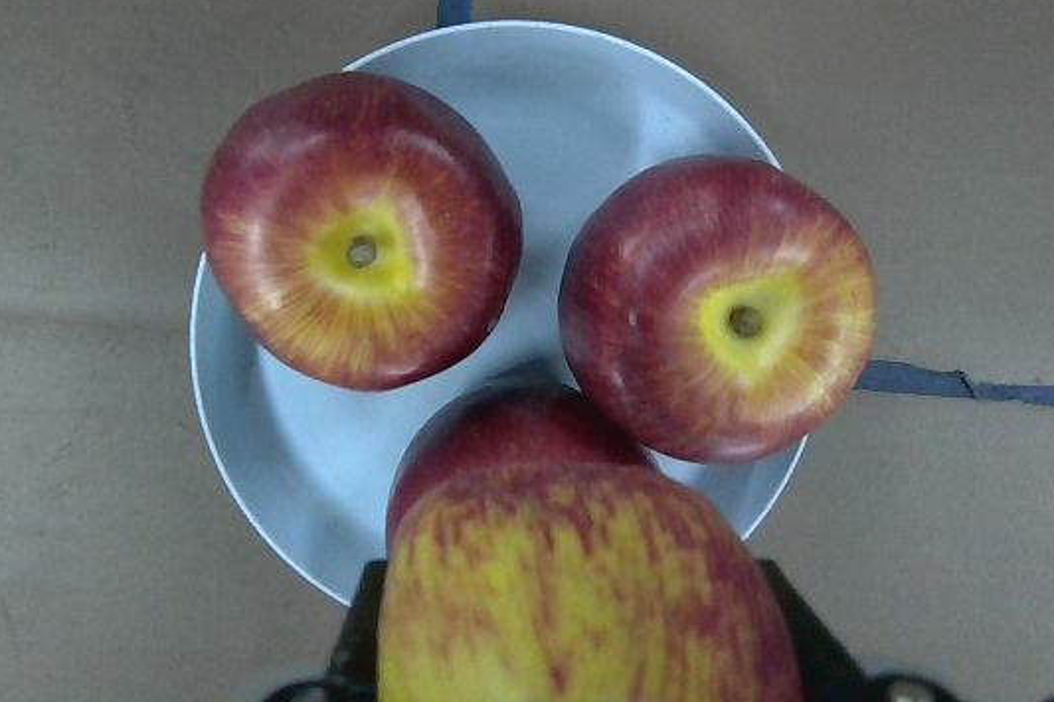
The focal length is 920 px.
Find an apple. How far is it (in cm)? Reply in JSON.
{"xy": [360, 206], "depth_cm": 20.4}
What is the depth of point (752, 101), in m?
0.277
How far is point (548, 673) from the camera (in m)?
0.102
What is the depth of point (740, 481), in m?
0.278
